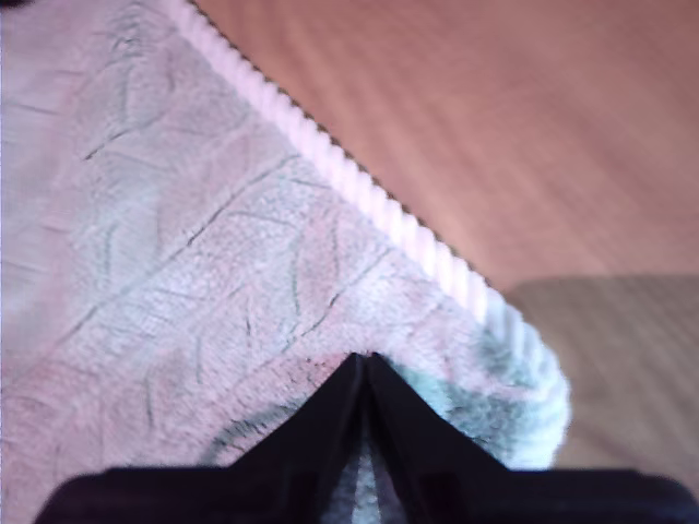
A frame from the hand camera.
pixel (398, 395) camera distance (metres): 0.104
pixel (351, 178) / pixel (398, 395) distance (metres): 0.074
shallower of pixel (176, 460) and pixel (649, 452): pixel (649, 452)
distance camera to pixel (351, 178) (metres): 0.153
lens-to-pixel (682, 457) distance (metres): 0.118
